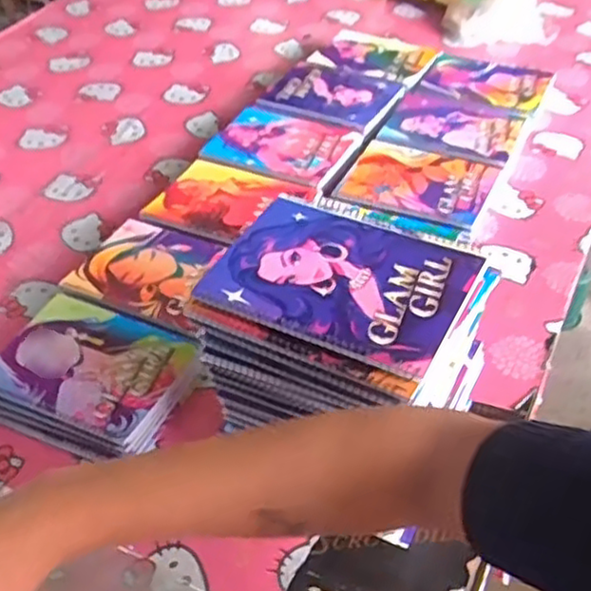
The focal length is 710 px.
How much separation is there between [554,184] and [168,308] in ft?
2.109

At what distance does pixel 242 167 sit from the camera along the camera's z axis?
1.077m

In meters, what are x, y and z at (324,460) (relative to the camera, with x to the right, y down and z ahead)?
(0.016, 0.090, 0.383)

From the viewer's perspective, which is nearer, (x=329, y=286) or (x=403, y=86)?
(x=329, y=286)

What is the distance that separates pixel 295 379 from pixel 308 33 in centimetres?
123.6

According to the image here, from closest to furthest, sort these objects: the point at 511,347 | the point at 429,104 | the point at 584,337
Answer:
the point at 511,347 < the point at 429,104 < the point at 584,337

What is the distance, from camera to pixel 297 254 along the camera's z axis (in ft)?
1.976

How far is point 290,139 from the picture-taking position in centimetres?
113.3

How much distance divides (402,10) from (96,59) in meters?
0.713

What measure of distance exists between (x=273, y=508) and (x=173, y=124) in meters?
0.990

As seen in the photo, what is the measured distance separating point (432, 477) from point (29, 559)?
21.6 centimetres

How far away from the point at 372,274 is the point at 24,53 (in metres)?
1.171

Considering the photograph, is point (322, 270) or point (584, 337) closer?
point (322, 270)

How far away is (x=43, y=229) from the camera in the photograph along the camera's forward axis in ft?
3.445

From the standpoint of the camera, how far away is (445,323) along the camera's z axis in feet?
1.759

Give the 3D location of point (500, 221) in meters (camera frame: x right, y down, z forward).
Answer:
(0.292, -0.104, 1.028)

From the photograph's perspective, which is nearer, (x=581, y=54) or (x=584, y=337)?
(x=581, y=54)

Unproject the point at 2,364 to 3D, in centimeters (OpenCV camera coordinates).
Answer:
(-32.3, 7.6, 78.5)

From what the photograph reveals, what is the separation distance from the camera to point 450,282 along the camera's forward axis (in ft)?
1.870

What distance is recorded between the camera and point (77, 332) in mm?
812

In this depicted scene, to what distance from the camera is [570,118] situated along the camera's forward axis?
1299 millimetres

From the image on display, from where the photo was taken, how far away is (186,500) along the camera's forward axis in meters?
0.374

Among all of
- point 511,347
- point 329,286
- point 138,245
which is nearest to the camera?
point 329,286
